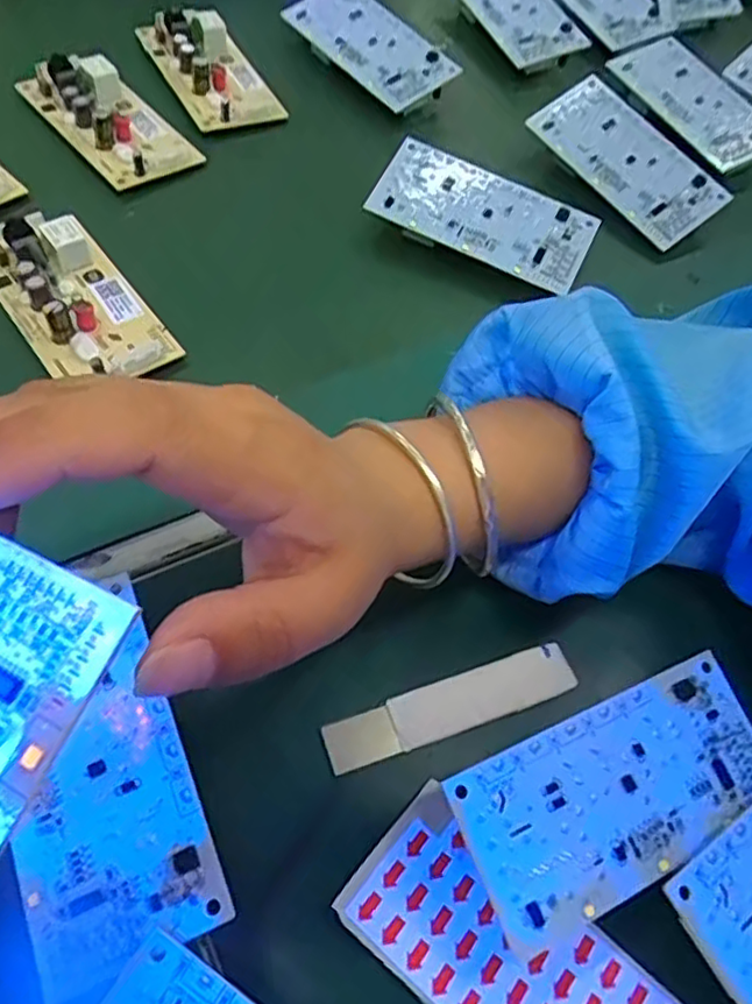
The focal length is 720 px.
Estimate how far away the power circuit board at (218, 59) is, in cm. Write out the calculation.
Endpoints: (165, 10), (248, 127)
Real span ~ 8.7 cm
Apparent span = sqrt((248 - 165)**2 + (127 - 10)**2) = 143 px
Distance = focal length * real span / apparent span = 720 * 8.7 / 143 = 43.8 cm
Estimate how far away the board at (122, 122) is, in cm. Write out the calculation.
Endpoints: (44, 60), (163, 178)
Real span ~ 9.4 cm
Apparent span = sqrt((163 - 44)**2 + (178 - 60)**2) = 168 px
Distance = focal length * real span / apparent span = 720 * 9.4 / 168 = 40.3 cm
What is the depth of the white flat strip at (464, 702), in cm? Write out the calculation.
Endpoints: (325, 751), (569, 664)
Real span ~ 9.5 cm
Apparent span = sqrt((569 - 325)**2 + (751 - 664)**2) = 259 px
Distance = focal length * real span / apparent span = 720 * 9.5 / 259 = 26.4 cm
